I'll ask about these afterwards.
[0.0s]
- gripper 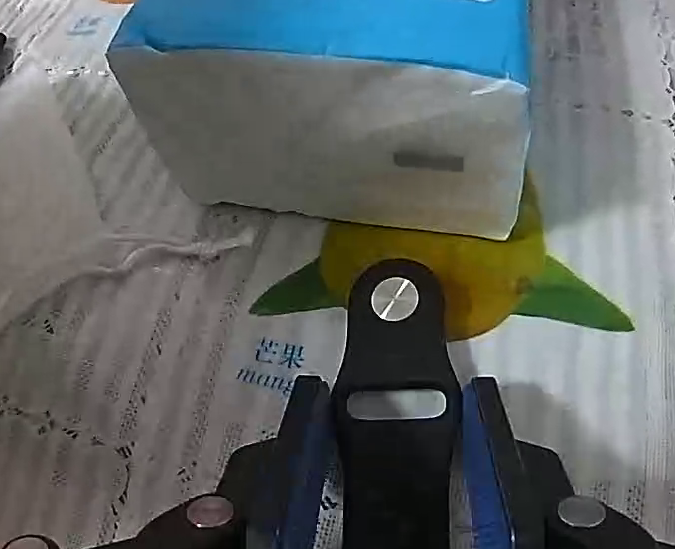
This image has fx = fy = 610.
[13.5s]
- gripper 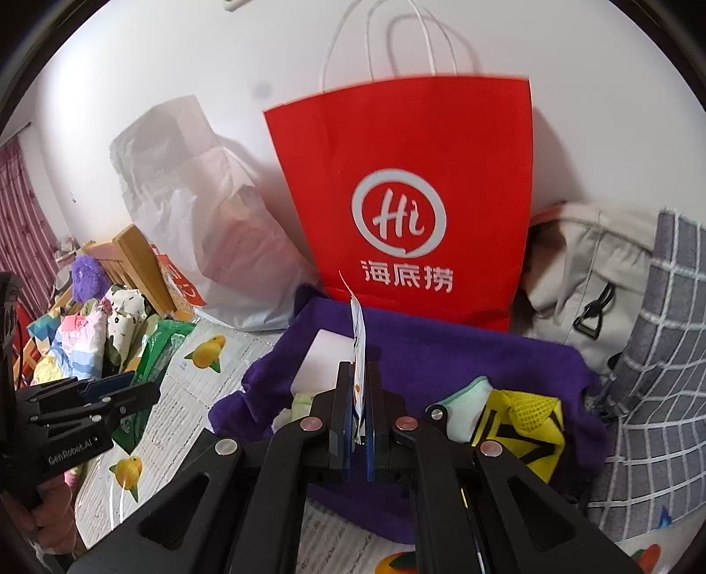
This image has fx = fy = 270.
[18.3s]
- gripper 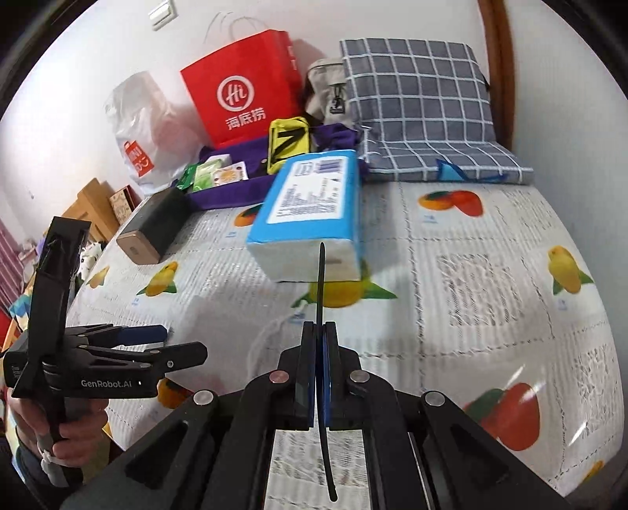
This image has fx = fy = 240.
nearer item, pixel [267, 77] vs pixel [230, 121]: Pixel [267, 77].
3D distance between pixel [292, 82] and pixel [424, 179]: 350 millimeters.
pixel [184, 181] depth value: 412 millimeters.
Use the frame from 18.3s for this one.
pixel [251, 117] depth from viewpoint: 428 millimeters.
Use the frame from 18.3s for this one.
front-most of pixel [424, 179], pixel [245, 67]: Pixel [424, 179].
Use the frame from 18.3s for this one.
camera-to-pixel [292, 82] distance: 392 millimeters.
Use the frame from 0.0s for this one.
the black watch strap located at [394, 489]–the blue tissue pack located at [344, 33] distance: 87 millimeters.
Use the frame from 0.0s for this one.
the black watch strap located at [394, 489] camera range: 114 millimeters.
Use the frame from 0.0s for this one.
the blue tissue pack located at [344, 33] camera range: 108 millimeters.
